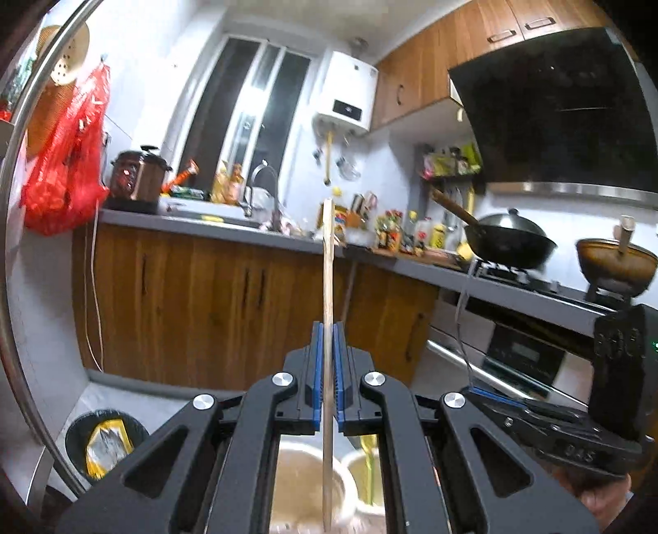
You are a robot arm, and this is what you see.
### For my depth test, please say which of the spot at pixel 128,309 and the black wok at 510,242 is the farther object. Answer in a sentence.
In terms of distance to the camera, between the spot at pixel 128,309 and the black wok at 510,242 the larger belongs to the spot at pixel 128,309.

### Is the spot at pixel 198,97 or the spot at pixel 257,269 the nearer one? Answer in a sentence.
Weighing the spot at pixel 198,97 against the spot at pixel 257,269 for camera distance, the nearer is the spot at pixel 257,269.

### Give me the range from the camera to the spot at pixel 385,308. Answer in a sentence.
The range from the camera to the spot at pixel 385,308 is 85cm.

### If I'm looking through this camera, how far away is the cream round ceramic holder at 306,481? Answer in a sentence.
Measured from the camera, the cream round ceramic holder at 306,481 is 14cm away.

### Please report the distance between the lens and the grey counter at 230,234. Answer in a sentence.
In this image, the depth of the grey counter at 230,234 is roughly 85cm.

